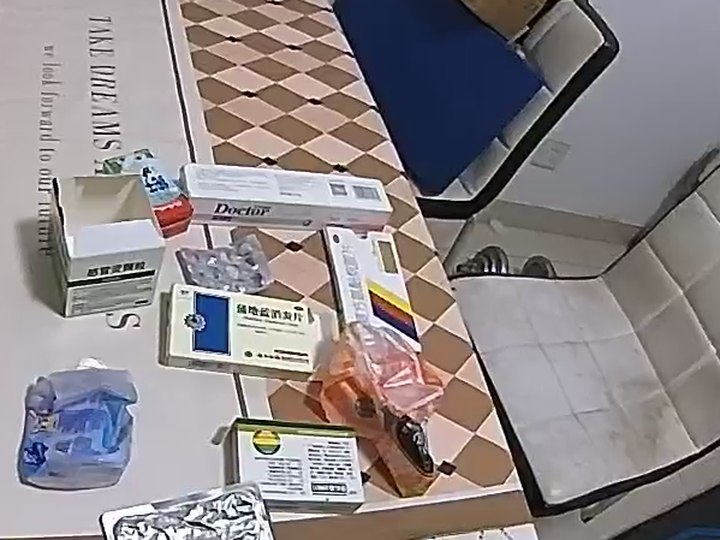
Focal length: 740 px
Quick check: width of the white medicine box? I need it in millimetres.
Answer:
85mm.
